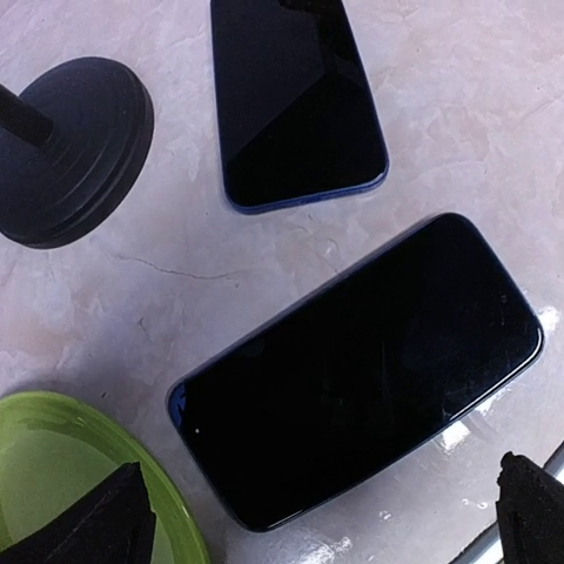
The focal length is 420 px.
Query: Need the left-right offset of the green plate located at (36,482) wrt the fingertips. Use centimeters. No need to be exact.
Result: For the fingers to line up with the green plate located at (36,482), the hand should shift 14 cm to the left.
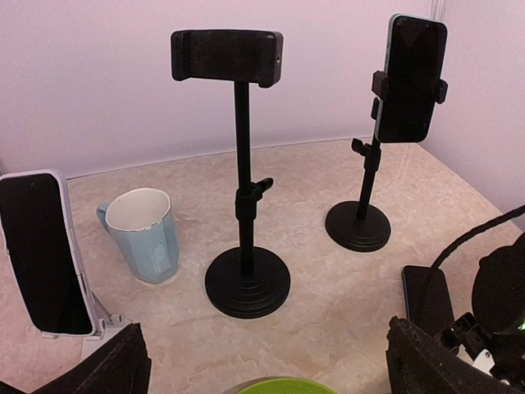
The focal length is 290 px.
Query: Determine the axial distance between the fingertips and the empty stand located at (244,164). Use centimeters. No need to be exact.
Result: For the fingertips to be even with the empty stand located at (244,164), the arm must advance 19 cm.
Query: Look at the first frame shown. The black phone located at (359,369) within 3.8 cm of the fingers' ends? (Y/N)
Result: N
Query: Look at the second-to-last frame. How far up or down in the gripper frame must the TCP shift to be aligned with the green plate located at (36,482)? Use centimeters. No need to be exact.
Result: The gripper's vertical error to the green plate located at (36,482), expressed in its own frame, is 7 cm down.
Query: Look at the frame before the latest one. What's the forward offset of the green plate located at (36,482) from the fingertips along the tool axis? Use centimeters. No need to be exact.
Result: The along-axis distance from the fingertips to the green plate located at (36,482) works out to 4 cm.
